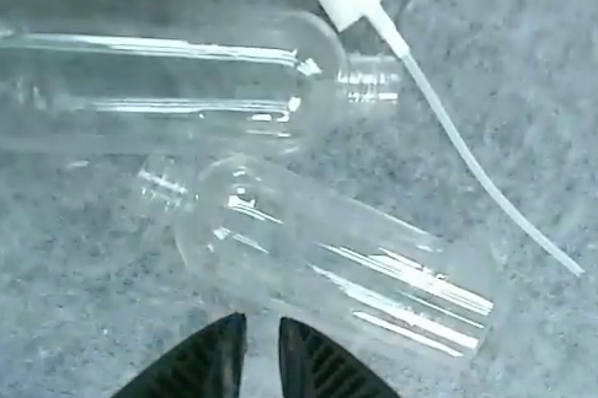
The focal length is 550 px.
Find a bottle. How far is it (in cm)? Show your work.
Location: (286, 245)
Endpoints: (138, 185), (487, 327)
Size in pixels = sqrt((487 - 138)**2 + (327 - 185)**2) = 377 px
Real size ~ 13.6 cm
Depth = focal length * real size / size in pixels = 550 * 13.6 / 377 = 19.8 cm
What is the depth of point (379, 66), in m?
0.183
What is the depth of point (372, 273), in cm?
19.9
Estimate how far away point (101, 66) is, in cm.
17.6
